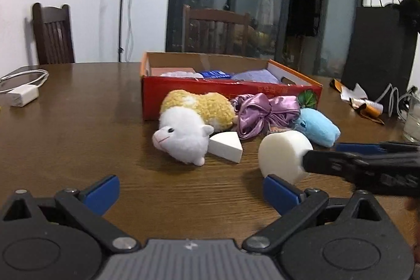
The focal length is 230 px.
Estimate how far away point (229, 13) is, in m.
1.242
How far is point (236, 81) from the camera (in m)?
0.344
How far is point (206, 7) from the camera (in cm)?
194.3
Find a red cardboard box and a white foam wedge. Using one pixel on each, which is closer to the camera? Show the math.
Red cardboard box: at (152, 95), depth ≈ 33.5 cm
White foam wedge: at (225, 145), depth ≈ 26.7 cm
Comparison: 26.7 < 33.5
Closer to the camera: white foam wedge
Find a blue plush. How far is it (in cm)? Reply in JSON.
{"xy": [319, 126], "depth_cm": 31.0}
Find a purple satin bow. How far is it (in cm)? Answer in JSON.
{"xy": [263, 111], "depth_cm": 31.9}
